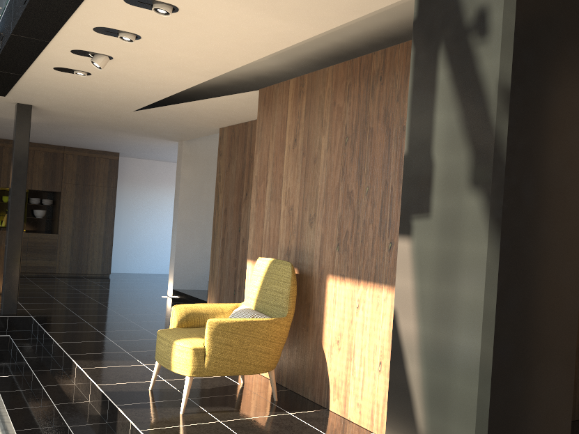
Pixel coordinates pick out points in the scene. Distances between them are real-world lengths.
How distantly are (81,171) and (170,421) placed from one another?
32.1 feet

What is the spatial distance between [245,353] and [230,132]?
14.8 ft

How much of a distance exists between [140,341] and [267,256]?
2.06m

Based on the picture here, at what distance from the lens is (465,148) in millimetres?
778

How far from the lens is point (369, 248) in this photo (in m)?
4.41

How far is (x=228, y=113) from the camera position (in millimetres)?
7522

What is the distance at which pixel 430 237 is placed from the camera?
0.82 m

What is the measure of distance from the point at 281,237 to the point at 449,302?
185 inches

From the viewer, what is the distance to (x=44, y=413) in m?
5.25

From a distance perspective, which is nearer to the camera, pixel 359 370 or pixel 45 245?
pixel 359 370

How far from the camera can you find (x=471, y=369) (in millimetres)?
747

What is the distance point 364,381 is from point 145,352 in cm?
272

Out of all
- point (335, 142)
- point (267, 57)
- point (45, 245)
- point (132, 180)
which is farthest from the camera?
point (132, 180)

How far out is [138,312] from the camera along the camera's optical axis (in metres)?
8.76

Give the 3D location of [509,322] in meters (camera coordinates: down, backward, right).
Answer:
(0.13, -0.75, 0.27)

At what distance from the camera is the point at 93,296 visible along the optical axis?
1009 cm

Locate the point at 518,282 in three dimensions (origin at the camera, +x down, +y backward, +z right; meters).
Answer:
(0.08, -0.75, 0.28)

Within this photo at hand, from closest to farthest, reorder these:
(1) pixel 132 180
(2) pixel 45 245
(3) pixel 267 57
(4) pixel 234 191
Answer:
(3) pixel 267 57 → (4) pixel 234 191 → (2) pixel 45 245 → (1) pixel 132 180

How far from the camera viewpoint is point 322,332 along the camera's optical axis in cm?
484

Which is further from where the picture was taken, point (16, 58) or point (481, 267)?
point (16, 58)

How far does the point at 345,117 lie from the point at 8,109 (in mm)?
5682

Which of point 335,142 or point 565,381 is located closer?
point 565,381

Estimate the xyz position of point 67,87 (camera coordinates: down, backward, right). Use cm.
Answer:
(-139, -662, -237)
